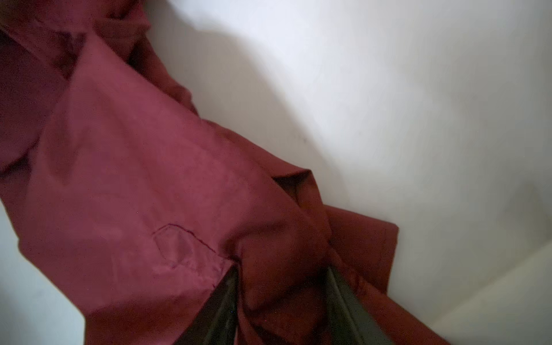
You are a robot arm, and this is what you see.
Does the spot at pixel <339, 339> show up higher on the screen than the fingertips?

No.

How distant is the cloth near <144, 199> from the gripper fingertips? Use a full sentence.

The cloth near <144, 199> is located 8.7 cm from the end effector's fingertips.

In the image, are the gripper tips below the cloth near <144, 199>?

Yes.

